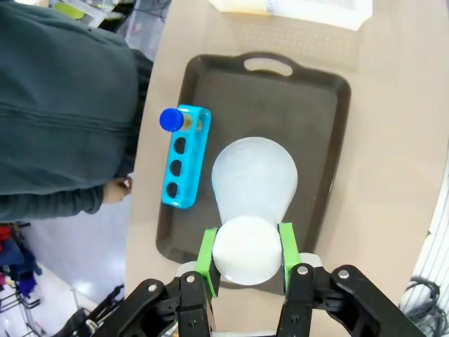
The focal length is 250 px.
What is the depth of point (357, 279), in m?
0.089
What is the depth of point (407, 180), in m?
0.367
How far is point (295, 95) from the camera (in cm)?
40.8
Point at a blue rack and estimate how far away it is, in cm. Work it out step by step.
Pixel: (184, 164)
Endpoints: (169, 205), (188, 104)
Span in the image = sqrt((188 - 169)^2 + (205 - 104)^2) = 103 px
Real span ≈ 17.3 cm
Depth = focal length * real span / span in the image = 250 * 17.3 / 103 = 42.0 cm
